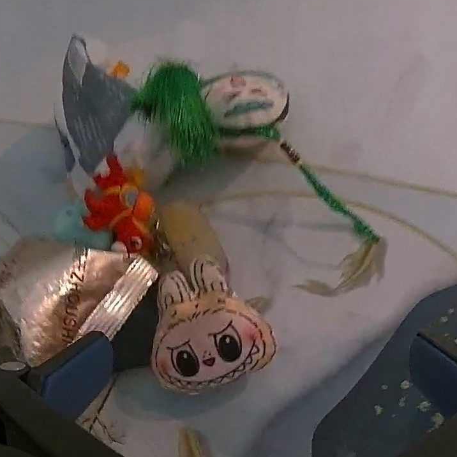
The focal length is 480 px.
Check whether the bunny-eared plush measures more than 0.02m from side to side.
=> Yes.
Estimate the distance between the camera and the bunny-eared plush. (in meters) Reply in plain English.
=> Maybe 0.189m.
